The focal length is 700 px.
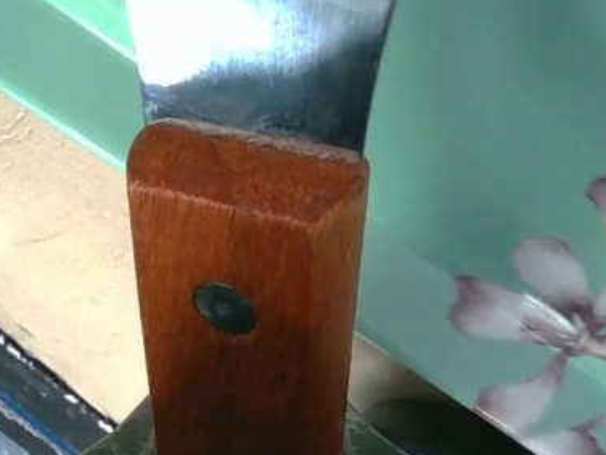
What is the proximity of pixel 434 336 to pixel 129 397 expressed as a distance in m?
0.172

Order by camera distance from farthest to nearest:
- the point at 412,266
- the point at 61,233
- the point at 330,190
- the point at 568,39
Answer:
the point at 61,233
the point at 412,266
the point at 568,39
the point at 330,190

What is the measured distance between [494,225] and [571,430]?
0.167 feet

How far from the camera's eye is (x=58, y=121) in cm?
14.1

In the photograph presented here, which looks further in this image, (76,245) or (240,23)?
(76,245)

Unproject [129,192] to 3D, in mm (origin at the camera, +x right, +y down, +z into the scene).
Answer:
(-18, -4, 72)

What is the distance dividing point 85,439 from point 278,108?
11.89 inches

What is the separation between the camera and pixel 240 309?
0.246ft

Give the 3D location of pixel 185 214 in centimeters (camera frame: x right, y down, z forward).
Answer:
(-1.2, -0.1, 7.1)

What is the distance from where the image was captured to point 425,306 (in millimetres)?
147

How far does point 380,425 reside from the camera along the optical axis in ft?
0.592

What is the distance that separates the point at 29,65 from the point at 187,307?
0.087 metres

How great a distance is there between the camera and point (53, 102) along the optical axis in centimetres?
14.0

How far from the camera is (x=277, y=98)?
0.242 feet

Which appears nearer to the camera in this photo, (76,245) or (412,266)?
(412,266)

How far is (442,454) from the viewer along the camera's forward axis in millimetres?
166

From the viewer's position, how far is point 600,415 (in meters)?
0.145

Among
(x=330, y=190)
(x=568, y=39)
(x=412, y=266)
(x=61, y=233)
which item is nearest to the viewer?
(x=330, y=190)

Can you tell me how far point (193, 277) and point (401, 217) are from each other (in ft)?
0.233

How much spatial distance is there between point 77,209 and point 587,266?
13.8 cm

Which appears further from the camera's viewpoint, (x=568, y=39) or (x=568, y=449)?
(x=568, y=449)

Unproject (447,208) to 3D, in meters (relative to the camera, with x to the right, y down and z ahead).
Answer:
(0.027, -0.003, 0.132)

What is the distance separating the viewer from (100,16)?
0.140 metres
